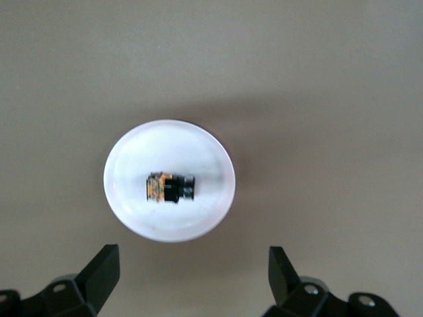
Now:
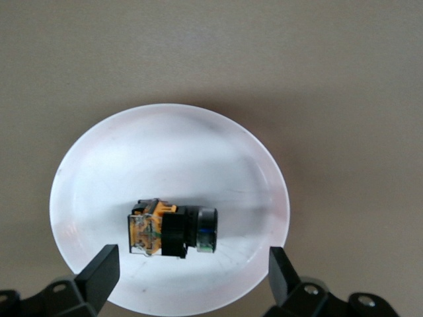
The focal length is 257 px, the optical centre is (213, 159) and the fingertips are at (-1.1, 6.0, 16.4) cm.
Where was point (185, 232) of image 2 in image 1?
[177, 189]
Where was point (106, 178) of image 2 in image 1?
[133, 160]
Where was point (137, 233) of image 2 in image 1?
[151, 189]
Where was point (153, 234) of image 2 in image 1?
[159, 189]
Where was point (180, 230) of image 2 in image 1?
[174, 187]
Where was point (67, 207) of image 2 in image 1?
[111, 175]
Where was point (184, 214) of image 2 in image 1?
[176, 180]
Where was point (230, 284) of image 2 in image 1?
[203, 222]
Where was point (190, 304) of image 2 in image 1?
[180, 234]
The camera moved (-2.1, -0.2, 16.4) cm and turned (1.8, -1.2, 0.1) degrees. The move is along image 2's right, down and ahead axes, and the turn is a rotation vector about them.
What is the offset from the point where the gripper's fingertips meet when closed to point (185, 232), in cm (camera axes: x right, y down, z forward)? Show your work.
Same point in image 1: (177, 189)
Lens distortion: small
Corrected for the turn = (177, 189) rotated by (-1.8, 1.2, -0.1) degrees = (182, 197)
Shift in y = 197 − 232 = -35 px
Pixels from centre = 197 − 159 = 38 px
Depth = (focal length × move down − pixels from centre × move ahead) ÷ shift = (257 × (-0.2) − 38 × 16.4) ÷ (-35) = (-51.4 − 623.2) ÷ (-35) = -674.6 ÷ (-35) = 19.3 cm
Right of the camera = (x − centre x) × depth ÷ focal length = (185 − 213) × 19.3 ÷ 257 = -2.1 cm
Down from the camera = (y − centre y) × depth ÷ focal length = (232 − 159) × 19.3 ÷ 257 = 5.5 cm
From the fingertips = (right, down, depth) − fingertips = (-2.1, 5.5, 19.3) − (-1.1, 6.0, 16.4) = (-1.0, -0.5, 2.9) cm
Between the fingers? no
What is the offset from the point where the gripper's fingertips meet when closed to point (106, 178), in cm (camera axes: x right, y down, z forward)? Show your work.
Same point in image 1: (133, 160)
Lens distortion: small
Corrected for the turn = (133, 160) rotated by (-1.8, 1.2, -0.1) degrees = (139, 168)
Shift in x = 139 − 106 = 33 px
Pixels from centre = 139 − 213 = -74 px
Depth = (focal length × move right − pixels from centre × move ahead) ÷ shift = (257 × (-2.1) − (-74) × 16.4) ÷ 33 = (-539.7 − (-1213.6)) ÷ 33 = 673.9 ÷ 33 = 20.4 cm
Right of the camera = (x − centre x) × depth ÷ focal length = (106 − 213) × 20.4 ÷ 257 = -8.5 cm
Down from the camera = (y − centre y) × depth ÷ focal length = (178 − 159) × 20.4 ÷ 257 = 1.5 cm
From the fingertips = (right, down, depth) − fingertips = (-8.5, 1.5, 20.4) − (-1.1, 6.0, 16.4) = (-7.4, -4.5, 4.0) cm
Between the fingers? no
